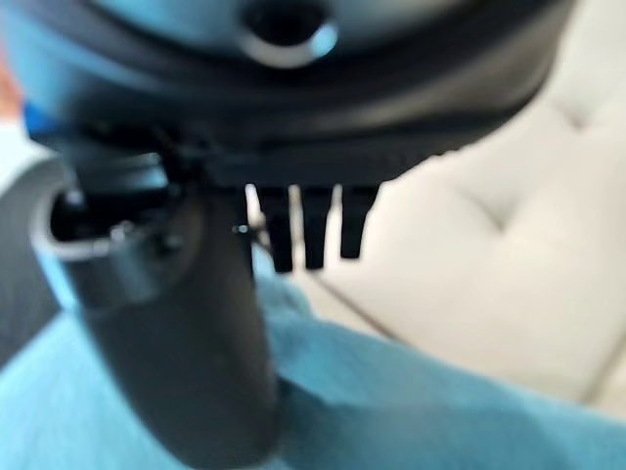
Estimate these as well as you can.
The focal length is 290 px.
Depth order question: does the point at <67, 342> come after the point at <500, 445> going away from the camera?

Yes.

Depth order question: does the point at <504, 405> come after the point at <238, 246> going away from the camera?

Yes.

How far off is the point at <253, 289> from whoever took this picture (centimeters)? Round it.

8

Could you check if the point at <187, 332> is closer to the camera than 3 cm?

No.

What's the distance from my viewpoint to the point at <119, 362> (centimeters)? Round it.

7

